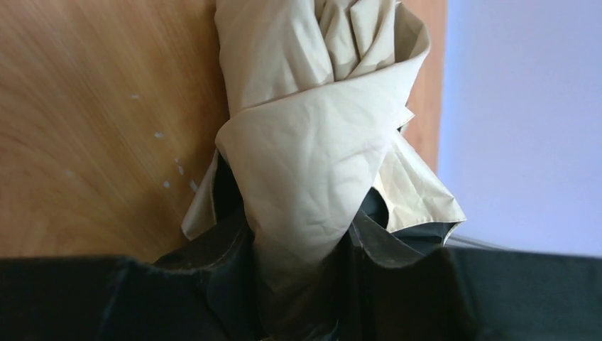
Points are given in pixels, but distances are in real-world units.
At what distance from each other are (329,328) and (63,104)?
0.111 meters

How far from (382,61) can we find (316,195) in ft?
0.162

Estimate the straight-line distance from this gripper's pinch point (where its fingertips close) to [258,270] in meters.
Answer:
0.051

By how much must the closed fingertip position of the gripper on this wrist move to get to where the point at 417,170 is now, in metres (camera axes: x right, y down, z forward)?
(0.068, -0.017, 0.007)

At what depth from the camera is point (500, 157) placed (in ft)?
1.941

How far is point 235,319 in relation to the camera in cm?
8.3

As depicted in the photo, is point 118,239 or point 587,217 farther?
point 587,217

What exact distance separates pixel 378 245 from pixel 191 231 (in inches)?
2.76

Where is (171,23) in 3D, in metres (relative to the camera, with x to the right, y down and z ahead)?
(-0.043, -0.049, 0.102)

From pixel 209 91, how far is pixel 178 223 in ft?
0.174

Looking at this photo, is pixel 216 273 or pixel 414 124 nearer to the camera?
pixel 216 273

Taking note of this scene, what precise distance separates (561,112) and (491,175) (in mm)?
171

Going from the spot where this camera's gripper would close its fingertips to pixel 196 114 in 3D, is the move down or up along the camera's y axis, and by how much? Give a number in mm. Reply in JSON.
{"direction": "up", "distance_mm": 39}

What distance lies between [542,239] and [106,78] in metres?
0.844

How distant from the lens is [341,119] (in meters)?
0.088

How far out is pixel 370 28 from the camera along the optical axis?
0.327ft

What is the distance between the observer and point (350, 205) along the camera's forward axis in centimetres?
9.5

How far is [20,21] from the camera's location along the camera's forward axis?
71mm

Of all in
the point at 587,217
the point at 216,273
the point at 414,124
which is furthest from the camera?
the point at 587,217

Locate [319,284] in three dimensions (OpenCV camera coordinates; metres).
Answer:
(0.007, 0.039, 0.101)

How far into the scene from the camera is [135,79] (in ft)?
0.313

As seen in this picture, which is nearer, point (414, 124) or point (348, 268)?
point (348, 268)

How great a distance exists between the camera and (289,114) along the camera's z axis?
3.37 inches

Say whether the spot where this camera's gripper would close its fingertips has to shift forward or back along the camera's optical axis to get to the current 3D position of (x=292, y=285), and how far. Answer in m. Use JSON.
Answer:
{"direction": "back", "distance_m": 0.049}

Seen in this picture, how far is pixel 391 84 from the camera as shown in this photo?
0.309 ft

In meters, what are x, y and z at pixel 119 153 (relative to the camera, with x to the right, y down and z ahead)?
(-0.056, -0.005, 0.095)

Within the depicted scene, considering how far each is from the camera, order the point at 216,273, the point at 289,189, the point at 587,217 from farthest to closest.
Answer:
1. the point at 587,217
2. the point at 289,189
3. the point at 216,273
